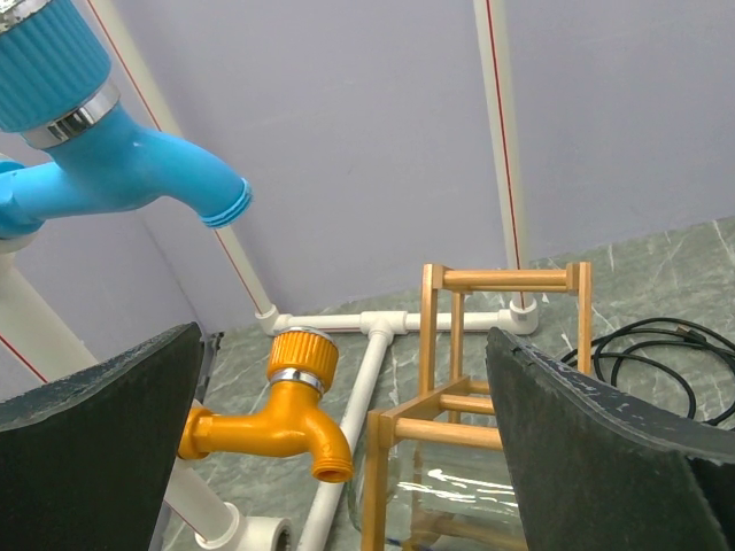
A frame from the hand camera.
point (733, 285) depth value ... 24.7 inches.
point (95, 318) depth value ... 22.9 inches.
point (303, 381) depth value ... 10.4 inches.
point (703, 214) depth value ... 28.6 inches.
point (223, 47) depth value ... 23.4 inches.
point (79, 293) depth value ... 22.3 inches.
